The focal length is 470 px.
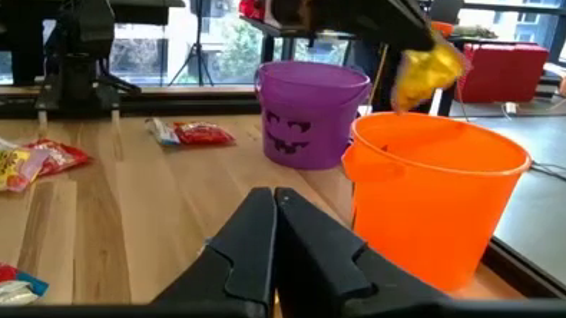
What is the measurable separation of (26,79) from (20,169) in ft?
2.33

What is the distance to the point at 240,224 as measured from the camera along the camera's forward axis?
0.09 meters

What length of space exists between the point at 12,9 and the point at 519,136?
354.4cm

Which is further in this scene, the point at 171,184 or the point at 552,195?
the point at 552,195

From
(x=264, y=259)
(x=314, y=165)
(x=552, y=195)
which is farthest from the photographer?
(x=552, y=195)

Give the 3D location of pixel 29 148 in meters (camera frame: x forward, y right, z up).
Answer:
(0.522, -0.300, 0.012)

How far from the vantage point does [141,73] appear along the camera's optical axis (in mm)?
3587

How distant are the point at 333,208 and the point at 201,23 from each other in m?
3.30

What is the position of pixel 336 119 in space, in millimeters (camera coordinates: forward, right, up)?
(586, 64, 49)

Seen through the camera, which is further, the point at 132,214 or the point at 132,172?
the point at 132,172

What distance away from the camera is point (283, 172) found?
0.60 meters

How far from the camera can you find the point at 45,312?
3.4cm

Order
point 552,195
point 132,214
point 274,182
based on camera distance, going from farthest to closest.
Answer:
point 552,195
point 274,182
point 132,214

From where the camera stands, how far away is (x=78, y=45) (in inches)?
24.92

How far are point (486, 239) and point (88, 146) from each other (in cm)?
47.4

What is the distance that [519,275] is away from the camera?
16.85 inches

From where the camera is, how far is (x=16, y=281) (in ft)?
1.06

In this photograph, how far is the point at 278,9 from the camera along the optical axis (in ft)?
1.13

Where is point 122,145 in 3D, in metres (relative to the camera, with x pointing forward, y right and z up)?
(0.617, -0.220, 0.018)

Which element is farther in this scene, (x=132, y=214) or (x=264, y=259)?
(x=132, y=214)

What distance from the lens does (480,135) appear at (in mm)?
460

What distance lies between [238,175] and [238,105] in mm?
253

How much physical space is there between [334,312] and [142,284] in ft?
1.10
